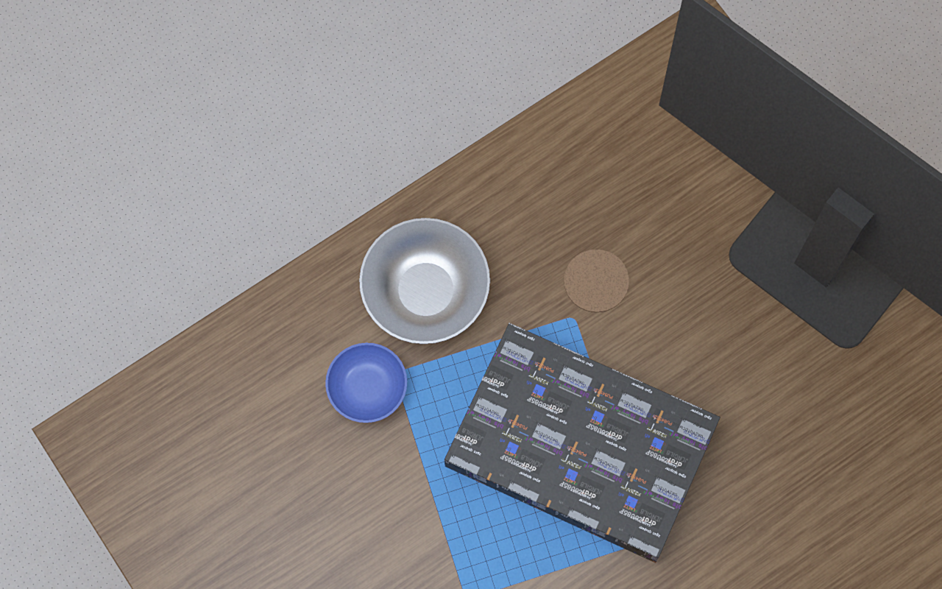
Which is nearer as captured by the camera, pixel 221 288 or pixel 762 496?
pixel 762 496

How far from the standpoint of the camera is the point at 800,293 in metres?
2.613

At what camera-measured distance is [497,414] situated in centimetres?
252.8

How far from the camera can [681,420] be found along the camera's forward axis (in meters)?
2.522

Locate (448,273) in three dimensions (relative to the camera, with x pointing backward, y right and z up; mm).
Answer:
(-2634, -31, 29)

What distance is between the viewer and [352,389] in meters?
2.591

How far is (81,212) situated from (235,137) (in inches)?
12.63

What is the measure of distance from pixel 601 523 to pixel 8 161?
1635 millimetres

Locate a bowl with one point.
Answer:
(366, 382)

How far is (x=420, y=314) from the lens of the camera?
2620 millimetres

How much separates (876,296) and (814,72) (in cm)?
112.0

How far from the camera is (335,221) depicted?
11.736 ft

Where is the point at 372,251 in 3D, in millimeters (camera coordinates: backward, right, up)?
(-2601, -135, 59)

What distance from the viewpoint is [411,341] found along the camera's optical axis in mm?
2563

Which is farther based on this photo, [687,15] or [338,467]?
[338,467]

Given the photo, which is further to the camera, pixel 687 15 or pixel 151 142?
pixel 151 142

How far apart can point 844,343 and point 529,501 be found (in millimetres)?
482

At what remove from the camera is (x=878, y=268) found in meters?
2.502
